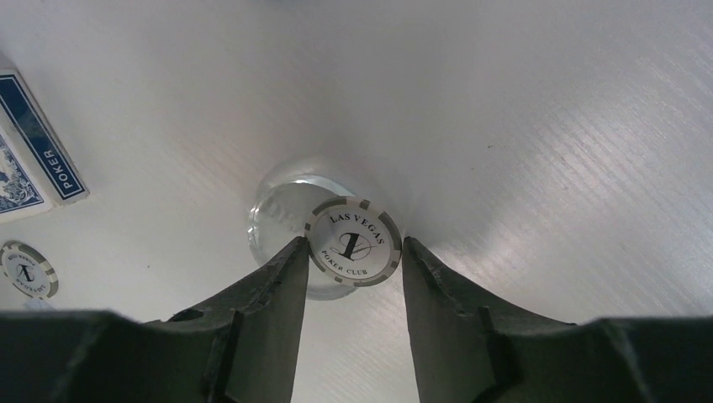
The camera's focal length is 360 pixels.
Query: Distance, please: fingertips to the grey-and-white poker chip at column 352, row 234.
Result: 0.6 cm
